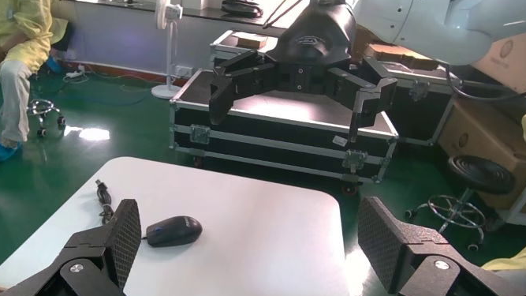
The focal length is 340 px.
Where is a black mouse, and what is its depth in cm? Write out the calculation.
Position in the image: (177, 230)
Edges: (171, 218), (176, 245)
Size in pixels = sqrt((176 - 171)**2 + (245 - 218)**2) = 27 px
Actual size ~ 5.1 cm
Depth = focal length * actual size / size in pixels = 340 * 5.1 / 27 = 64.2 cm
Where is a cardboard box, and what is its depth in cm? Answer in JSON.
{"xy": [521, 60], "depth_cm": 189.2}
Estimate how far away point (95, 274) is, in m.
0.10
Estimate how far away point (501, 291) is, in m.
0.10
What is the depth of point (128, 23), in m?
3.15
